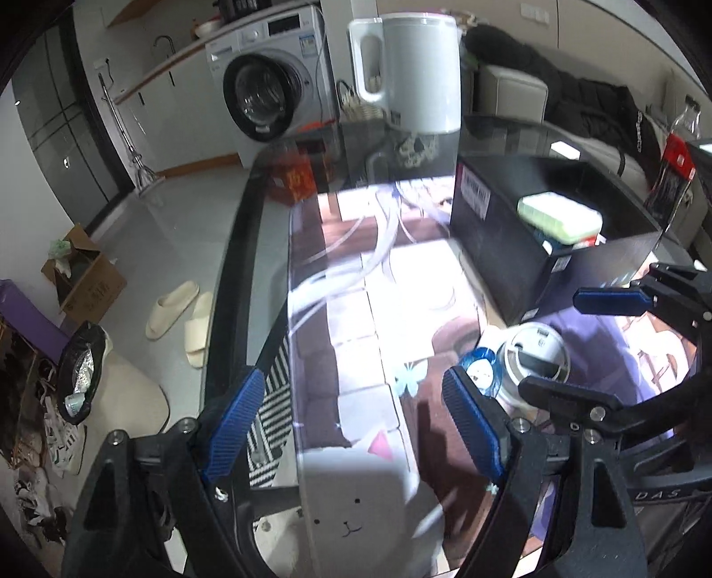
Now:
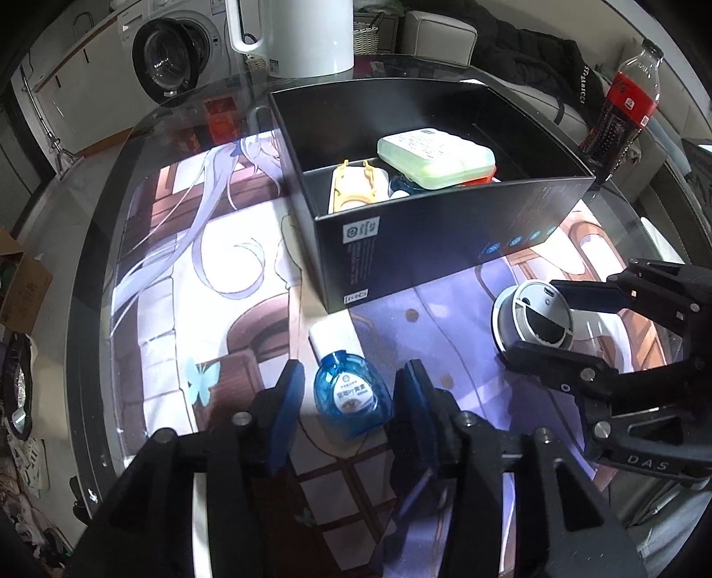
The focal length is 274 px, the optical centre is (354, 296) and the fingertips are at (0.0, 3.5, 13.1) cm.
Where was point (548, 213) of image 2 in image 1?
[632, 262]
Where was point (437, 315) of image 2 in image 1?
[572, 332]
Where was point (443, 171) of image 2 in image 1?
[574, 231]
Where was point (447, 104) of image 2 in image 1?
[560, 174]
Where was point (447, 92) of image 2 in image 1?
[560, 165]
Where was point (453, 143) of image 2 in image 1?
[573, 209]
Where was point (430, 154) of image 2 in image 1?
[561, 217]
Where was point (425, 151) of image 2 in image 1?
[558, 215]
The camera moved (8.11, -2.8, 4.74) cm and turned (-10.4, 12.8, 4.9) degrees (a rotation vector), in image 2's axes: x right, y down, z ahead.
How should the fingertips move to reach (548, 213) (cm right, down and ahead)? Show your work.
In image 1: (632, 262)
Lens distortion: too large to triangulate
Depth: about 12.8 cm
Right of the camera: about 11.5 cm
Down from the camera: about -4.9 cm
Offset = (right, down, depth) - fingertips = (11.5, -4.9, 12.8) - (0.0, 3.5, 13.1) = (11.5, -8.4, -0.3) cm
Between the fingers? no
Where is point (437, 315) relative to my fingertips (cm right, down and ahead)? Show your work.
In image 1: (572, 332)
Lens distortion: too large to triangulate
Depth: about 14.6 cm
Right of the camera = (x - centre x) * depth / focal length = (437 - 354) * 14.6 / 274 = 4.4 cm
Down from the camera = (y - centre y) * depth / focal length = (315 - 296) * 14.6 / 274 = 1.0 cm
Offset = (right, down, depth) - fingertips = (4.4, 1.0, 14.6) - (0.0, 3.5, 13.1) = (4.4, -2.5, 1.5) cm
Between the fingers? no
